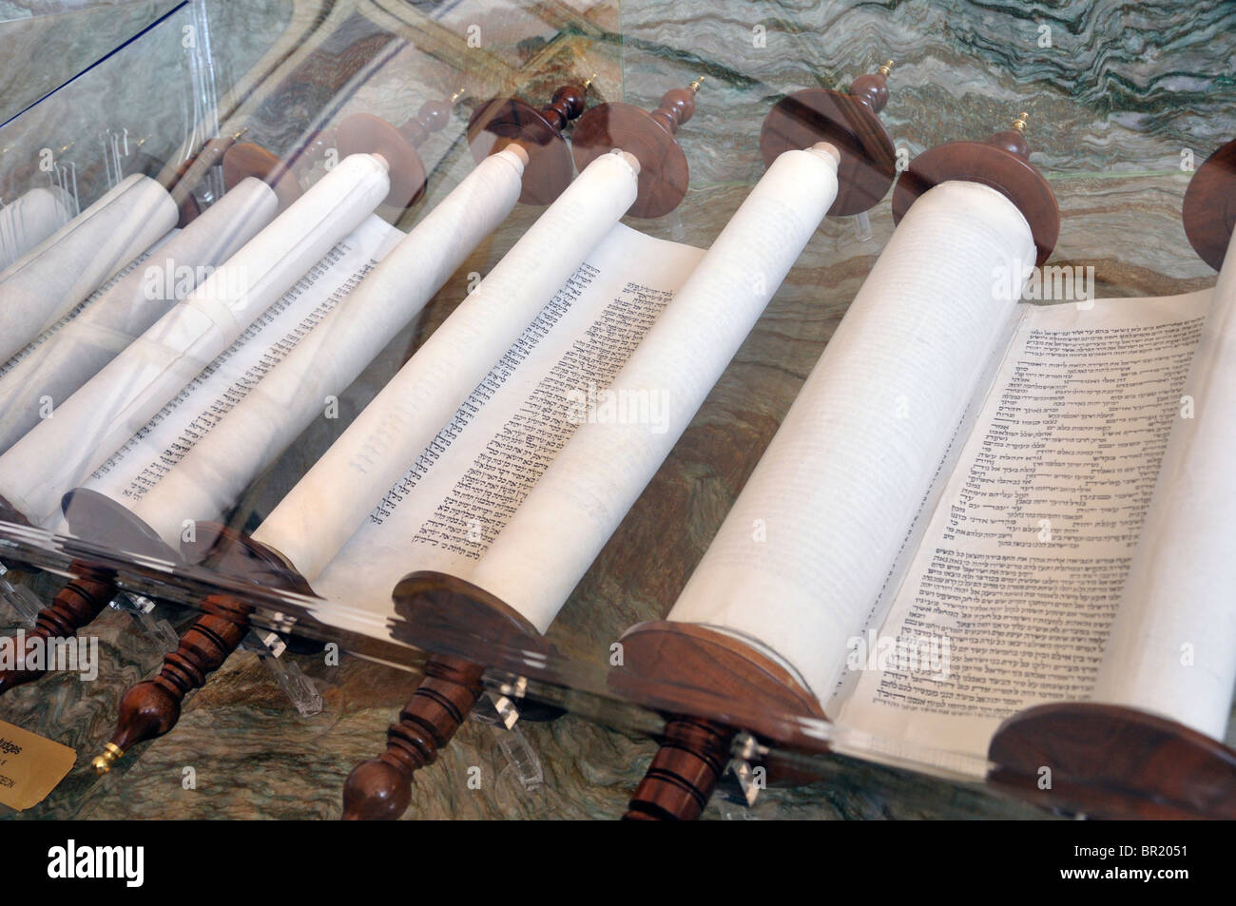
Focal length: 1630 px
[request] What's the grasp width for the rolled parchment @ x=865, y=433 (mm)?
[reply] Approximately 109 millimeters.
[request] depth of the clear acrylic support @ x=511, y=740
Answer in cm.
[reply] Approximately 115.7 centimeters.
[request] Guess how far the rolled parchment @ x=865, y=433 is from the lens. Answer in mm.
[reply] Approximately 1140 millimeters.
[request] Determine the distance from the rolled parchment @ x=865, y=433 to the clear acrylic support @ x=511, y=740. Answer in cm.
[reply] Approximately 33.1 centimeters.
